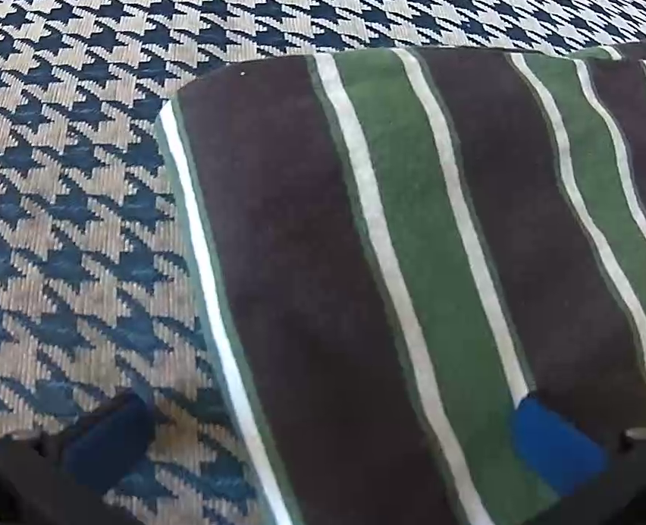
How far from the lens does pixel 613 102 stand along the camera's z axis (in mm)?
207

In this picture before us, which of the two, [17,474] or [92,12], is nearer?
[17,474]

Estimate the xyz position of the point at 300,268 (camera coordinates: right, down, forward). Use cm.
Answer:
(-0.6, 0.2, 15.5)

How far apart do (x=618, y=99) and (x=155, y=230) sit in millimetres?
189

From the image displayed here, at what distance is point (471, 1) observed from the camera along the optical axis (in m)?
0.279

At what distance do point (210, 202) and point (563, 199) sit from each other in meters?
0.119

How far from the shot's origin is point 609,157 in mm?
196

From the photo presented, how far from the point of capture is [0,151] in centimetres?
18.9

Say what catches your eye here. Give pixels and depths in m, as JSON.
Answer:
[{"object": "folded garment", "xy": [434, 238], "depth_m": 0.166}]

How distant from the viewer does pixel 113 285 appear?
0.171 metres

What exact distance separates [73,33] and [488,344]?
21.7 cm

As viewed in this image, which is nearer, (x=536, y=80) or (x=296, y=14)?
(x=536, y=80)

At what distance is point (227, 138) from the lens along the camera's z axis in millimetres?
162

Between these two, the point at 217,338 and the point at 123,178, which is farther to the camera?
the point at 123,178

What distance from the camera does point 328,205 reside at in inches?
6.36

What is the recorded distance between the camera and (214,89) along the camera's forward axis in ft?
0.542

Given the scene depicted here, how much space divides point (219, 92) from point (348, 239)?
60 millimetres

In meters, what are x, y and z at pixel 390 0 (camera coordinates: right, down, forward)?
(0.034, -0.134, 0.267)
